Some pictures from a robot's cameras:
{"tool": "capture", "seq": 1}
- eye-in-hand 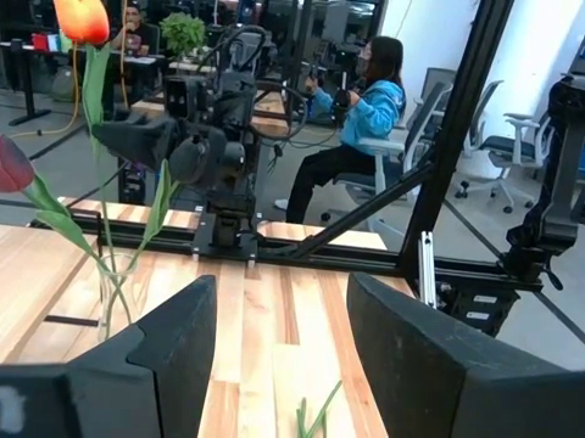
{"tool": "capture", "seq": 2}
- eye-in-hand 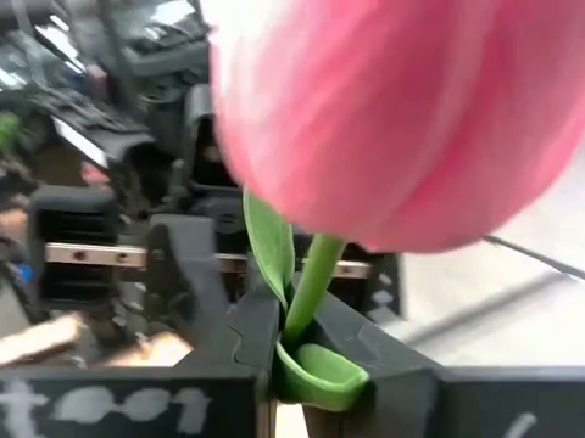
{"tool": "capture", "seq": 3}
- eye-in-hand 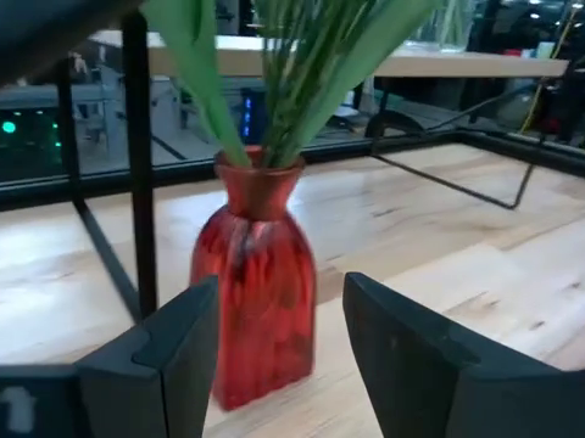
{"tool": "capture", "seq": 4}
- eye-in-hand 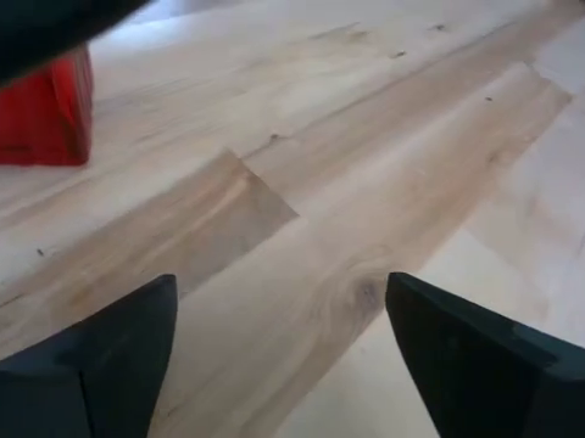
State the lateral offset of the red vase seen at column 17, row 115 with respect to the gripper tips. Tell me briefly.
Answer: Approximately 3.2 inches left.
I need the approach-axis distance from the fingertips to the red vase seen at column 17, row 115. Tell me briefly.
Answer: I'd say 1.0 inches.
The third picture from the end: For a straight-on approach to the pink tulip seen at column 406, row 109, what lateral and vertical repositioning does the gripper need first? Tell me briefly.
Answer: Adjust 0.5 inches right and 2.0 inches up.
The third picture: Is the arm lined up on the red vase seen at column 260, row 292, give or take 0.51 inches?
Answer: No
